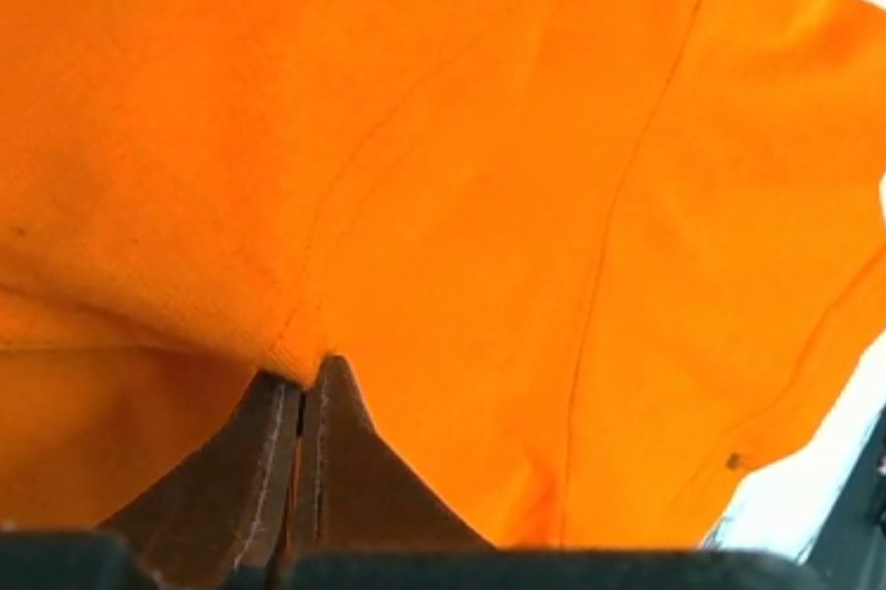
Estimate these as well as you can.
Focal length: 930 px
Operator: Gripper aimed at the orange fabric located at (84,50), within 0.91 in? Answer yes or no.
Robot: no
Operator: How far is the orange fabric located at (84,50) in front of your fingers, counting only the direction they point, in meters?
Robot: 0.020 m
